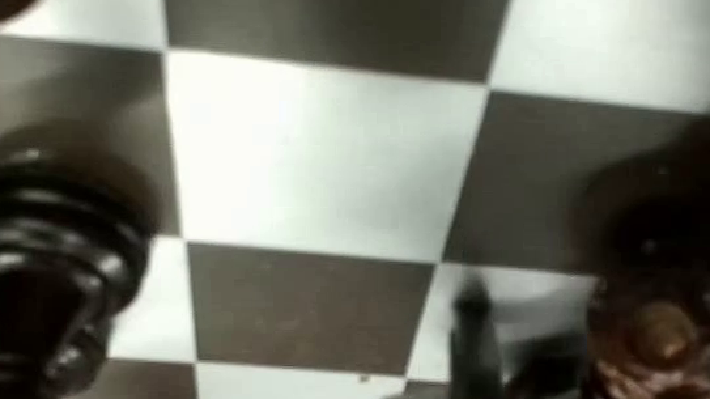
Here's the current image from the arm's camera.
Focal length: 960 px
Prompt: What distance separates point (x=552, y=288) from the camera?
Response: 6.1 inches

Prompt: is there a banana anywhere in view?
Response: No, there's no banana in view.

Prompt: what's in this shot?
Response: A close, slightly blurry view of a light and dark checkered board with dark, glossy pieces at the left and right edges.

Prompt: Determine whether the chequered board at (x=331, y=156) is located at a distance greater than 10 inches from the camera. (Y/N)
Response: N

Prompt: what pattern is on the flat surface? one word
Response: Checkered

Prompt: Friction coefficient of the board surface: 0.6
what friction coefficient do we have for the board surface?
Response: It's 0.6

